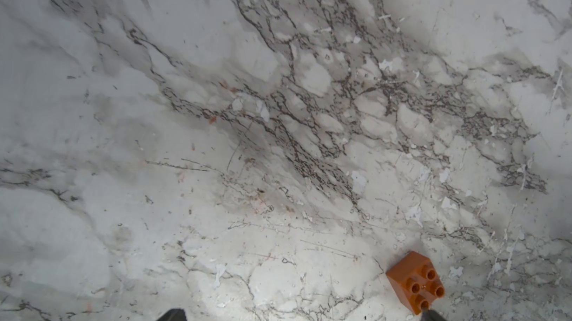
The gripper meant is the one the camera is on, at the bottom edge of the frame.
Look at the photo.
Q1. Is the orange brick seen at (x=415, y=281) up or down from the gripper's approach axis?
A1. Down.

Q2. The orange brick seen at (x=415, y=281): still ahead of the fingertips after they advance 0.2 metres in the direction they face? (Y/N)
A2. N.

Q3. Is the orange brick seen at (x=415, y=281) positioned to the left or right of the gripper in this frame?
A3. right

